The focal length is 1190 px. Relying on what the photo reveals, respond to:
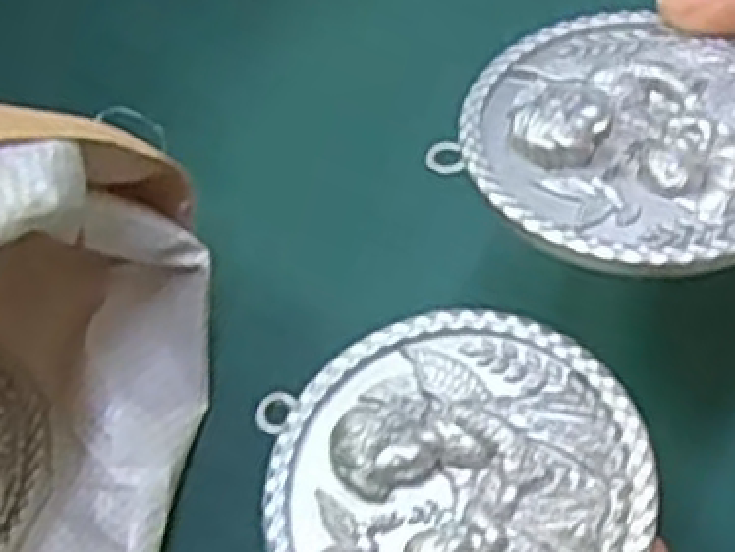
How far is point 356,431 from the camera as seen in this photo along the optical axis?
233mm

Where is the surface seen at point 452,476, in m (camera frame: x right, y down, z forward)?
(0.017, 0.039, 0.231)

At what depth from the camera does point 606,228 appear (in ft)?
0.753

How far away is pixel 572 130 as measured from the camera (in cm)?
24.0

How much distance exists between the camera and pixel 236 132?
35.9cm

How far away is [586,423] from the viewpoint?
0.229m

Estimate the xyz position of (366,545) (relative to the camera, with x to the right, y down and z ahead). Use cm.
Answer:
(0.0, 5.2, 22.8)

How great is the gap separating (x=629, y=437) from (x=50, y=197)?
0.395 ft

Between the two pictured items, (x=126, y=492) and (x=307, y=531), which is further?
(x=126, y=492)

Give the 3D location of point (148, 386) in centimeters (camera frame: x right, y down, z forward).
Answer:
(-5.6, 2.8, 31.1)

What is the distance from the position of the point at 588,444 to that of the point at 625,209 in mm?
47

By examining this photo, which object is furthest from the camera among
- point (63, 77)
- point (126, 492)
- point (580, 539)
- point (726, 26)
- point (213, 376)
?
point (63, 77)

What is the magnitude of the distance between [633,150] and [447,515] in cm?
8.3

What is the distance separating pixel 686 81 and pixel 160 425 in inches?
6.10

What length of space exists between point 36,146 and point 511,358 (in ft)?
0.340

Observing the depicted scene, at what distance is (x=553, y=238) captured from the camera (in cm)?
22.8

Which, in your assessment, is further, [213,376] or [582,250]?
[213,376]

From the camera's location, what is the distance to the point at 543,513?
8.71 inches

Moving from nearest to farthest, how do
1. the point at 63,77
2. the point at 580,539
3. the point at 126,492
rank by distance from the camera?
the point at 580,539
the point at 126,492
the point at 63,77

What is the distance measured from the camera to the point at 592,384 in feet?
0.759

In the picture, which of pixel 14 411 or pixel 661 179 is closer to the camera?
pixel 661 179

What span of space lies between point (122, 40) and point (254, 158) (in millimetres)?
55

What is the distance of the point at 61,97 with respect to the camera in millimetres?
359
